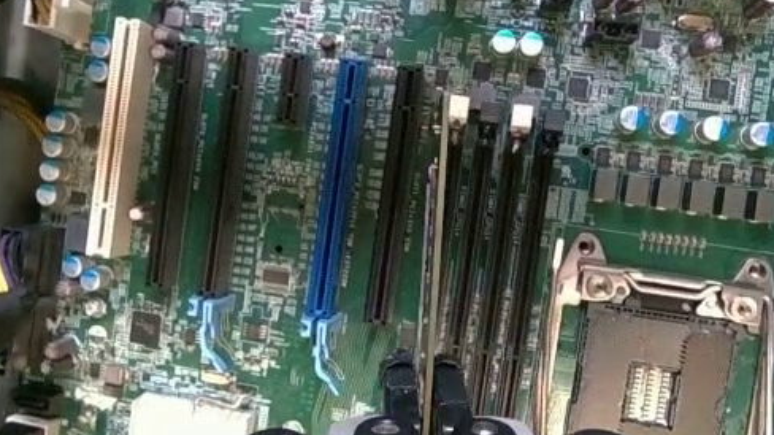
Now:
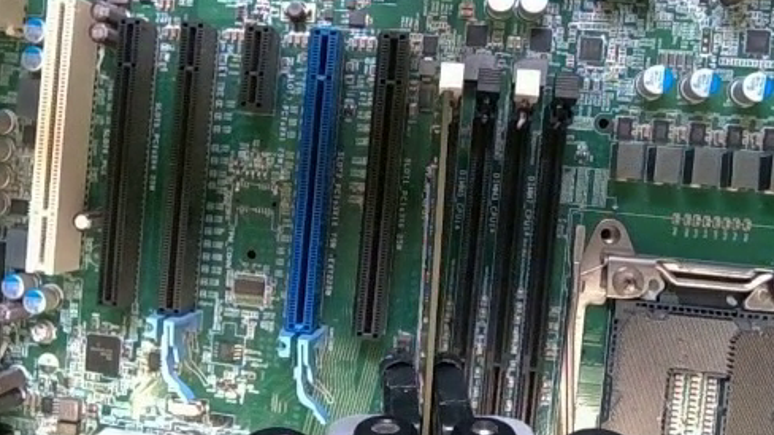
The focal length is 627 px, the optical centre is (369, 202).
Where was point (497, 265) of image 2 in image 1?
[489, 268]
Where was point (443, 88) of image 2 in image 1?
[451, 116]
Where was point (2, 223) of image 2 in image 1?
[62, 211]
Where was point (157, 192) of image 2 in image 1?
[200, 191]
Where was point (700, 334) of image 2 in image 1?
[658, 334]
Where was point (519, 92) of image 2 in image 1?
[514, 124]
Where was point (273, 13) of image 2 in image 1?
[307, 42]
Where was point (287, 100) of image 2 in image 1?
[316, 118]
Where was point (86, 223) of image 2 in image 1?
[139, 215]
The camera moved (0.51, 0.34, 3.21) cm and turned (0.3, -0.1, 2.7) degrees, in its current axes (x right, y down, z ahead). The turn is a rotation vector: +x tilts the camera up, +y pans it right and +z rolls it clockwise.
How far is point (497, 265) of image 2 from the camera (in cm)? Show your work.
Same point in image 1: (489, 268)
Lens distortion: small
Corrected for the turn = (489, 268) rotated by (-0.3, 0.1, -2.7) degrees = (493, 266)
Parallax in x = 493 - 497 = -4 px, too small to triangulate
Estimated depth ~ 18.2 cm
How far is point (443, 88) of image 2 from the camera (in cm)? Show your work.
Same point in image 1: (451, 116)
Lens distortion: small
Corrected for the turn = (451, 116) rotated by (-0.3, 0.1, -2.7) degrees = (448, 116)
Parallax in y = 116 - 88 = 28 px
Pixels from centre = 116 - 202 = -86 px
Depth = (focal length * move down - pixels from centre * move ahead) / parallax = (627 * 0.34 - (-86) * 3.21) / 28 = (213.18 - (-276.06)) / 28 = 489.24 / 28 = 17.5 cm
